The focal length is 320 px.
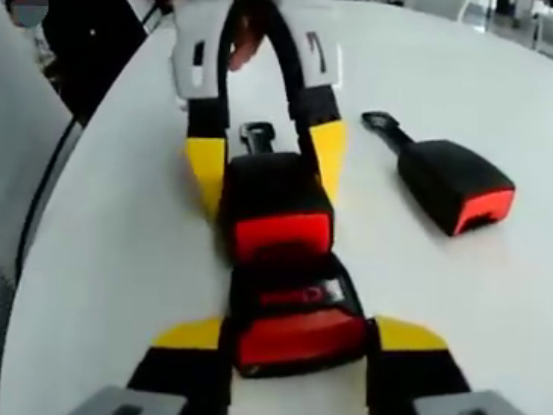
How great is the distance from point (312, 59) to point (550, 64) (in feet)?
3.085

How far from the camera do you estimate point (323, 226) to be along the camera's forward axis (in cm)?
14.4

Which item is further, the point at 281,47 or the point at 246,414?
the point at 281,47

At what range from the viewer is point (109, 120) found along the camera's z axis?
30.4 centimetres

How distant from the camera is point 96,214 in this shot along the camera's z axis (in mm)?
191

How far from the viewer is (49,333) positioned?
0.122 m

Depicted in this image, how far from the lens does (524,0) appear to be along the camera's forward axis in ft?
10.735

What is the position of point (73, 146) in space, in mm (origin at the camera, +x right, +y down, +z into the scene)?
(-204, -57, 271)

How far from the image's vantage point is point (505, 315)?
0.400ft

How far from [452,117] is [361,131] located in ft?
0.377

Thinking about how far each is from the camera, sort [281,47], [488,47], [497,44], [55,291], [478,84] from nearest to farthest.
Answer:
1. [55,291]
2. [281,47]
3. [478,84]
4. [488,47]
5. [497,44]

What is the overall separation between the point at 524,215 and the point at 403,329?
0.153 metres

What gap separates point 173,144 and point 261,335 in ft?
0.640

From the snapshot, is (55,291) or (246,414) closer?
(246,414)

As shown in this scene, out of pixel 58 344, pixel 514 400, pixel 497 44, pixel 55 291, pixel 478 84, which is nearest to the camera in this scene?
pixel 514 400

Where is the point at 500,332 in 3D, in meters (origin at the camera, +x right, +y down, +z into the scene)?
(0.104, 0.062, 0.116)

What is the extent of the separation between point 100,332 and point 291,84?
0.170 m

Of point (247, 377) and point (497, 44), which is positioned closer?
point (247, 377)

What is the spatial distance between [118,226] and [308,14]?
0.170 metres

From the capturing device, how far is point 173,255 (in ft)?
0.541

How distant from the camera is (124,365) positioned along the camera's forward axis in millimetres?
116

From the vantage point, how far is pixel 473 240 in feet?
0.528

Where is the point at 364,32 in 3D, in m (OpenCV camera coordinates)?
(0.198, -0.394, 0.628)
